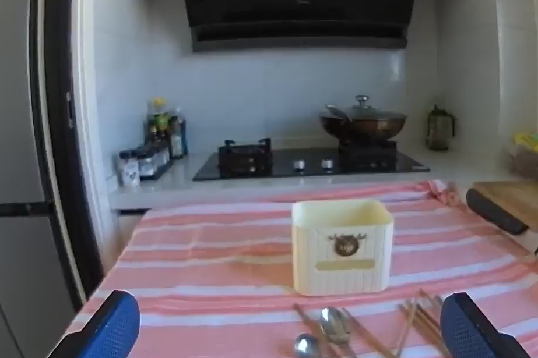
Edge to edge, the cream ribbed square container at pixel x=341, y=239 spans 15.8 centimeters.
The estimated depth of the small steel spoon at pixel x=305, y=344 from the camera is 43.8 centimeters.
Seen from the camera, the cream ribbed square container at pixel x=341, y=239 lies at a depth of 54.7 centimeters.
